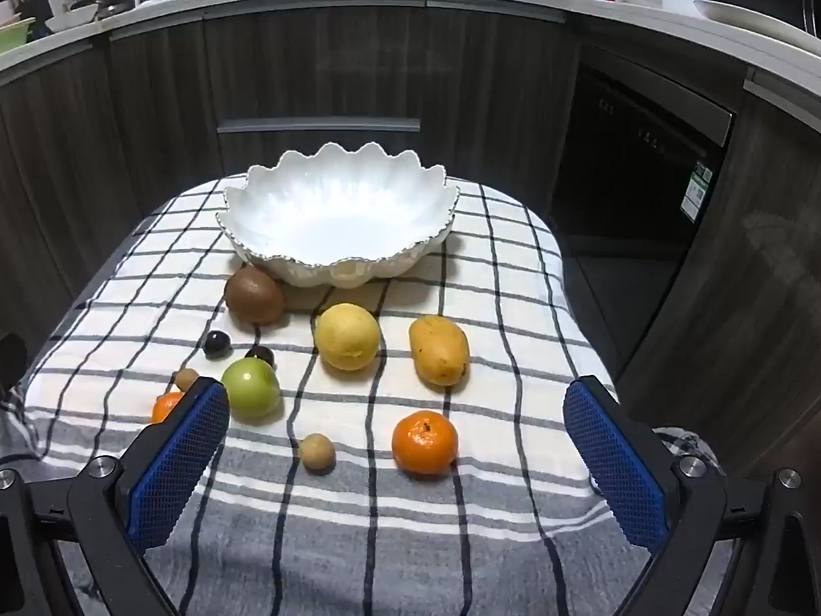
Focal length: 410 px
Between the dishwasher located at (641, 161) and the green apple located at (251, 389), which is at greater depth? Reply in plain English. The dishwasher is further away.
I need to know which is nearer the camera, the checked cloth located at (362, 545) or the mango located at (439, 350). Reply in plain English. The checked cloth is in front.
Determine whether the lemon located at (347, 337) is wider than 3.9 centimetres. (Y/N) Y
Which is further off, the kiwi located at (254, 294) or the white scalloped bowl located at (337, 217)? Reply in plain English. Probably the white scalloped bowl.
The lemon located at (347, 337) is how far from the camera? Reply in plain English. Around 32.2 centimetres.
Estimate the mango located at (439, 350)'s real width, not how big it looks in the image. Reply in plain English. Somewhere near 4.8 centimetres.
